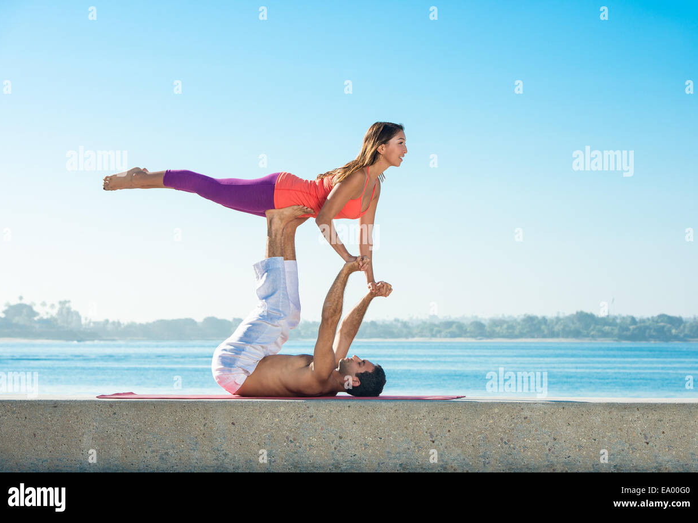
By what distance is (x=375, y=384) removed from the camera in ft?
13.5

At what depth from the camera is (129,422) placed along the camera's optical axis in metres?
3.79

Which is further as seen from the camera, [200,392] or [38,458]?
[200,392]

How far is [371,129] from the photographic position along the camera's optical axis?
4492mm

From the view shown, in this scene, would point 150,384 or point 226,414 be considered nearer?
point 226,414

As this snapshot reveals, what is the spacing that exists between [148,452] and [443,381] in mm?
28257

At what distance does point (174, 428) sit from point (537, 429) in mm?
1988

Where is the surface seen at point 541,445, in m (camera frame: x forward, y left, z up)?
(3.72, -1.05, -1.00)

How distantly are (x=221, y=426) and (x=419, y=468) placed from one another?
111cm

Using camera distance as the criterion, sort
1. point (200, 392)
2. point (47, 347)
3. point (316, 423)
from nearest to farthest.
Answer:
point (316, 423) → point (200, 392) → point (47, 347)

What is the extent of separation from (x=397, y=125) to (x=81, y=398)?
2559mm

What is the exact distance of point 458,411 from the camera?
12.3 feet

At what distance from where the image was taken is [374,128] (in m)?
4.49

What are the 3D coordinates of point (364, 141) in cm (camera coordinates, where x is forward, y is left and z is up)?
(450, -10, 79)

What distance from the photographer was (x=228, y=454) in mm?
3754

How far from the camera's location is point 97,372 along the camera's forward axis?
110 ft

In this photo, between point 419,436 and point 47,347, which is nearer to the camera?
point 419,436

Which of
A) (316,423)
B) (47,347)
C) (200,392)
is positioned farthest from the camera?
(47,347)

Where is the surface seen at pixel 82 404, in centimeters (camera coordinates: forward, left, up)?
(379, 147, -79)

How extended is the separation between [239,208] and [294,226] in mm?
416

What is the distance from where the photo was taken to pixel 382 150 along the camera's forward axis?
446 centimetres

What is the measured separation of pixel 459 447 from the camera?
12.3 feet
